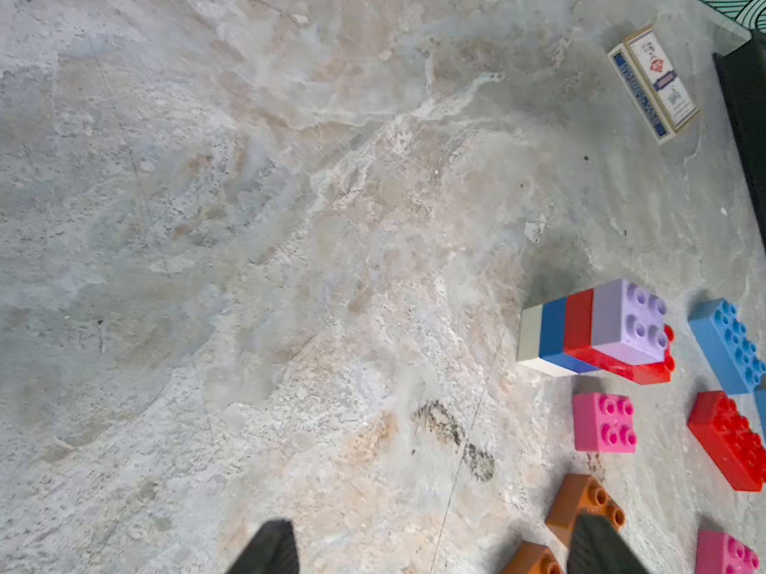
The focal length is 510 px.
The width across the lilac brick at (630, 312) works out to 3.8 cm.
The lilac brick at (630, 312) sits 26.0 cm from the camera.
